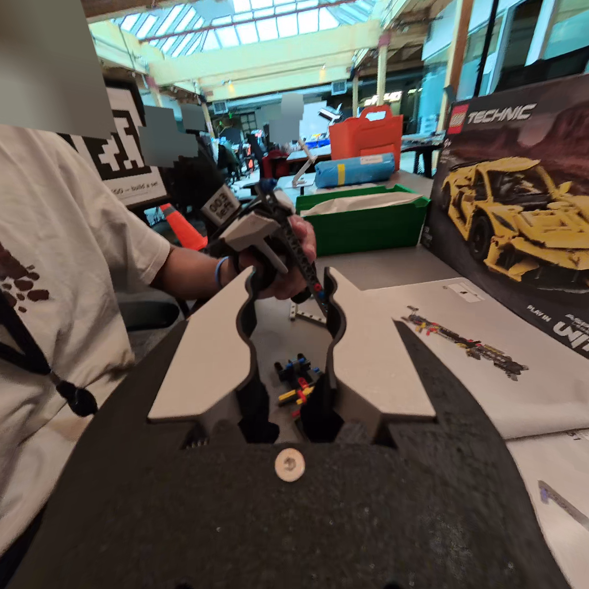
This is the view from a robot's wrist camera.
Question: How much distance separates the camera from the small sub-assembly at pixel (296, 379)?
Answer: 29.1 cm

Question: in the picture how much farther away pixel (456, 19) is than the table at pixel (382, 271)
Answer: 315.2 cm

Question: In this picture, how far from the camera is pixel (14, 518)?
Answer: 23.2 cm

Question: Need depth of pixel (32, 351) from the camera.
Answer: 25.0 cm

Question: Distance of pixel (253, 348) from the lens?
Answer: 8.2 cm

Question: camera to pixel (440, 575) distance pls
Answer: 3.7 cm

Question: distance from camera to pixel (392, 258)?
Answer: 54.0 cm

Question: Please tell me the depth of pixel (88, 503) as seen from the camera.
Answer: 4.7 cm

